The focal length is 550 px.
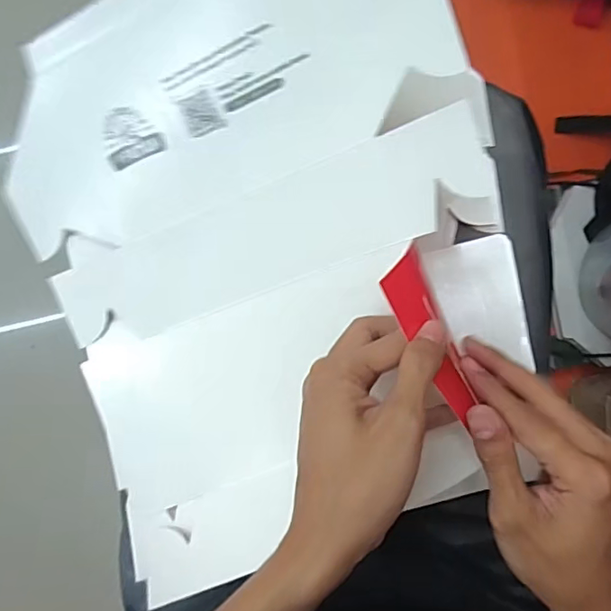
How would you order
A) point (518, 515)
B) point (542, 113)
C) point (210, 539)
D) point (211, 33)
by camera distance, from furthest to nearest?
point (542, 113)
point (210, 539)
point (211, 33)
point (518, 515)

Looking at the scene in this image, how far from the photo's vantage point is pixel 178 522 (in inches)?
13.87

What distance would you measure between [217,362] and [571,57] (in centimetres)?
79.4

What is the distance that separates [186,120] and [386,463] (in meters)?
0.223

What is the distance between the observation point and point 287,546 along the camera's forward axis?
260 millimetres

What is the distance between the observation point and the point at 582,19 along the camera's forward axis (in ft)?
2.715

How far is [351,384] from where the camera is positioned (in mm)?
261

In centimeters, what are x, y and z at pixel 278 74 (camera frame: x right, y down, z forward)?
(-1.4, -12.4, 30.2)

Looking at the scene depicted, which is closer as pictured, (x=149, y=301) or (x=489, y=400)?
(x=489, y=400)

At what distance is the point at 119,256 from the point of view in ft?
1.195

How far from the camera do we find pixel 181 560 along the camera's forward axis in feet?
1.116

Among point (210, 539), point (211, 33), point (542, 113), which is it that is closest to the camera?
point (211, 33)

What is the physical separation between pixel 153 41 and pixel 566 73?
2.476 feet

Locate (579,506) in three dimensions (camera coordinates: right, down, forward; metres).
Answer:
(0.134, 0.099, 0.253)

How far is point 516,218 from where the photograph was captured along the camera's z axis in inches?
14.87

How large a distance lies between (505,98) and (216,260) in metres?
0.242

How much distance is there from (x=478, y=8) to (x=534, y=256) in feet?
1.983

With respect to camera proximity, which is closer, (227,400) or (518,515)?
(518,515)

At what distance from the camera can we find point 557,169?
825 mm

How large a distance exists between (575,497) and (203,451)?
0.226m

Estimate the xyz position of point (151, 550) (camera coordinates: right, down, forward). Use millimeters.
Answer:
(-96, 155, 347)

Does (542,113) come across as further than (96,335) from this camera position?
Yes

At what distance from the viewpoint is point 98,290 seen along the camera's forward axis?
1.202 feet
